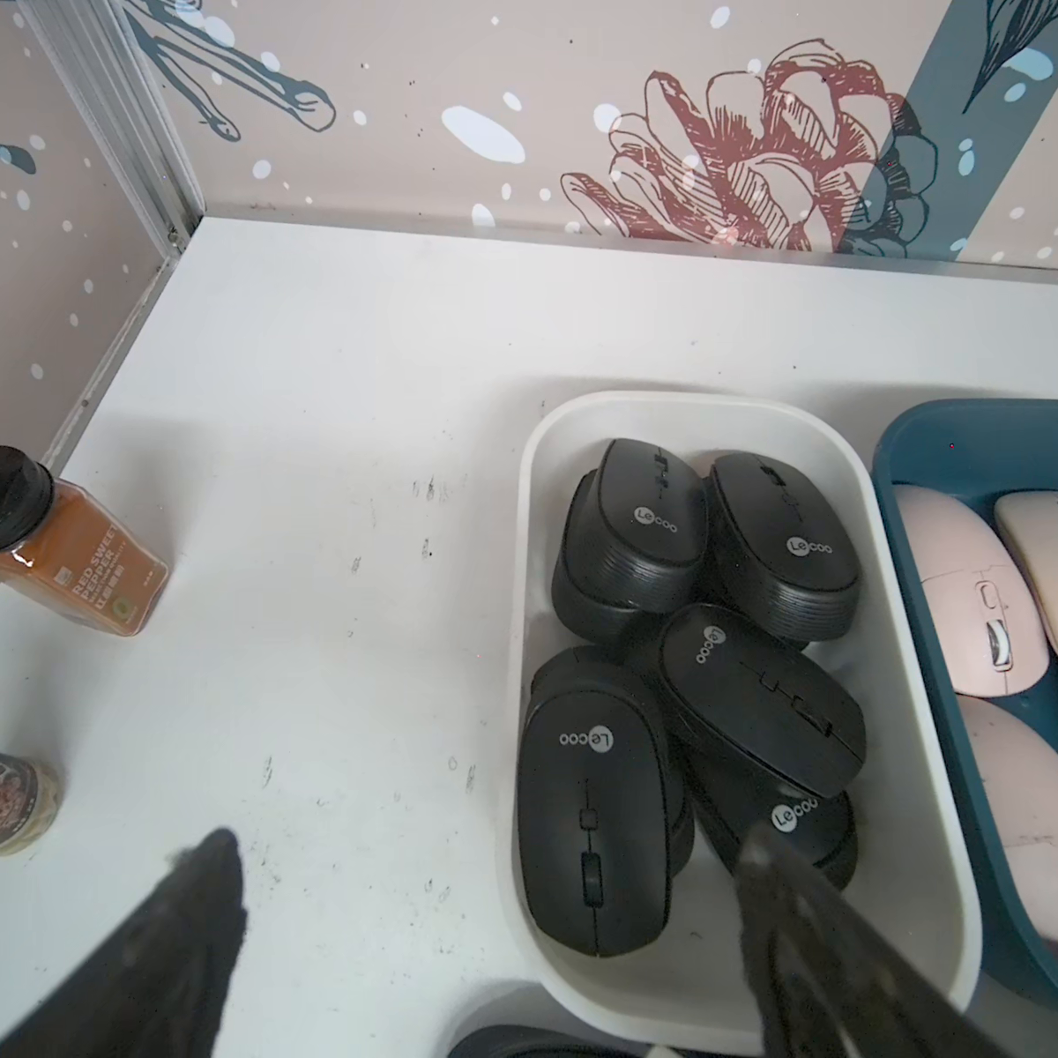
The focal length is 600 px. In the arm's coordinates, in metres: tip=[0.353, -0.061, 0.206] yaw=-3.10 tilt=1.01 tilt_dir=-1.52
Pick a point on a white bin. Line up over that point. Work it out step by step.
White bin: pixel (523, 515)
Where the gripper would land: (489, 880)
Gap right in the picture ≈ 0.018 m
Gap up in the picture ≈ 0.133 m
Picture right, in the arm's axes = (cos(yaw), sin(yaw)) = (cos(-3.10), sin(-3.10)) = (-0.999, -0.042)
Picture up, in the arm's axes = (-sin(yaw), cos(yaw)) = (0.042, -0.999)
Move = gap right × picture right + gap up × picture up = 0.018 × (-0.999, -0.042) + 0.133 × (0.042, -0.999) = (-0.012, -0.134) m
Target = tip + move = (0.353, -0.061) + (-0.012, -0.134) = (0.341, -0.195) m
Length of the move = √((-0.012)² + (-0.134)²) = 0.135 m
Lined up already (within 0.02 m)? 0.135 ≥ 0.02, so no
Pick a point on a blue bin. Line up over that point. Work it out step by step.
Blue bin: pixel (923, 439)
Where the gripper would land: (489, 880)
Gap right in the picture ≈ 0.224 m
Gap up in the picture ≈ 0.180 m
Picture right, in the arm's axes = (cos(yaw), sin(yaw)) = (cos(-3.10), sin(-3.10)) = (-0.999, -0.042)
Picture up, in the arm's axes = (-sin(yaw), cos(yaw)) = (0.042, -0.999)
Move = gap right × picture right + gap up × picture up = 0.224 × (-0.999, -0.042) + 0.180 × (0.042, -0.999) = (-0.216, -0.189) m
Target = tip + move = (0.353, -0.061) + (-0.216, -0.189) = (0.137, -0.250) m
Length of the move = √((-0.216)² + (-0.189)²) = 0.287 m
Lined up already (within 0.02 m)? 0.287 ≥ 0.02, so no
